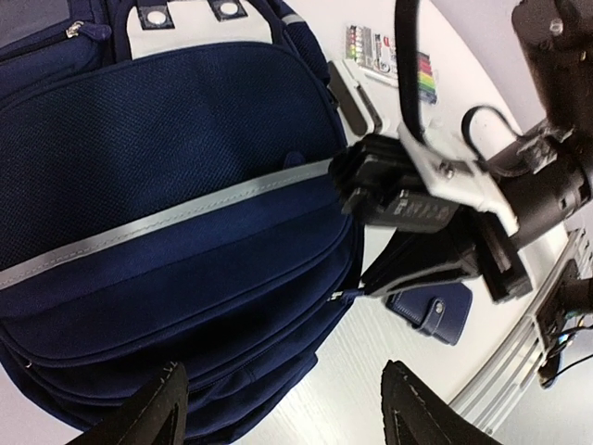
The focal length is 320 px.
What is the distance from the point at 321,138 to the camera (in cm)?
20.5

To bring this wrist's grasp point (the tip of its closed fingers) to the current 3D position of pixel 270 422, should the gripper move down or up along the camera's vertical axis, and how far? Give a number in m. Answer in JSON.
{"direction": "down", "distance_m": 0.132}

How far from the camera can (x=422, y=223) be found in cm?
12.8

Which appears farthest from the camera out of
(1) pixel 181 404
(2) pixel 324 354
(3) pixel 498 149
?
(3) pixel 498 149

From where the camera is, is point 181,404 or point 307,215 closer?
point 181,404

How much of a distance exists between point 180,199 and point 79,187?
5.8 cm

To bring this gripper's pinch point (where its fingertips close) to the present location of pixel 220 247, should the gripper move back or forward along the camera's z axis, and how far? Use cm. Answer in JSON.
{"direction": "forward", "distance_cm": 7.2}

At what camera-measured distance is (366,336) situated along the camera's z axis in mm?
290

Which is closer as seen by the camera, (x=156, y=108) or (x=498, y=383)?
(x=156, y=108)

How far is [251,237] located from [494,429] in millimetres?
416

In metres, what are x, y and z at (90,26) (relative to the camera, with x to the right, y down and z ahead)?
(-0.135, -0.129, 0.158)

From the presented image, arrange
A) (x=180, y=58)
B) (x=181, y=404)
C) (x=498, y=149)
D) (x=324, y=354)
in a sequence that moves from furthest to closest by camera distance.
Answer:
(x=498, y=149) → (x=324, y=354) → (x=180, y=58) → (x=181, y=404)

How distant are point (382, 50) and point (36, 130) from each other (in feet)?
1.42

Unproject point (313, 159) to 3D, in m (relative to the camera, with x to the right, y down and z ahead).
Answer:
(0.016, -0.036, 0.199)

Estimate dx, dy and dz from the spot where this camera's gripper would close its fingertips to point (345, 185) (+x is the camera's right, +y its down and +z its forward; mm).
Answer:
(21, -63, 23)

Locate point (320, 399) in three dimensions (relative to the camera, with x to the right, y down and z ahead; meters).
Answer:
(0.029, 0.170, 0.260)

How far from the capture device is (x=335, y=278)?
0.20 meters

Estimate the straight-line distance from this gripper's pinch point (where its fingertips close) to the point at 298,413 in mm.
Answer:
203

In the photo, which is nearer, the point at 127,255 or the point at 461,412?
the point at 127,255

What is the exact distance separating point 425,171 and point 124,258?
14.2 centimetres

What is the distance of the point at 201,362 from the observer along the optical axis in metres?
0.15

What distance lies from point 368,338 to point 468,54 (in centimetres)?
58.2

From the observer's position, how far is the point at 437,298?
0.30 m

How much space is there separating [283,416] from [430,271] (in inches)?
7.40

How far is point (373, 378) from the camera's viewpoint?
281 mm

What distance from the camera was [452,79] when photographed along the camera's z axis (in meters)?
0.46

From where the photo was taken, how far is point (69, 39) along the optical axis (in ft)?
0.51
